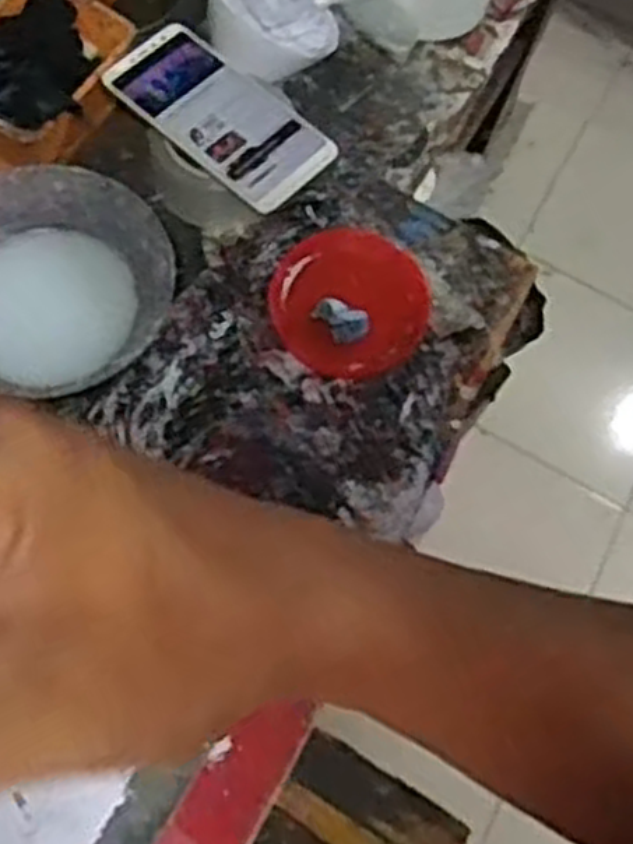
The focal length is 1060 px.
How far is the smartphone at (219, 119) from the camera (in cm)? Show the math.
Edges: (132, 49), (308, 184)
Physical span across the view ≈ 14.9 cm
Span in the image = √((308 − 132)² + (184 − 49)²) = 222 px
Distance from the camera = focal length × physical span / span in the image = 1060 × 14.9 / 222 = 71.1 cm
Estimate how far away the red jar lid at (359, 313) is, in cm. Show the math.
Edges: (266, 304), (431, 304)
Physical span across the view ≈ 10.9 cm
Span in the image = 431 − 266 = 165 px
Distance from the camera = focal length × physical span / span in the image = 1060 × 10.9 / 165 = 70.0 cm
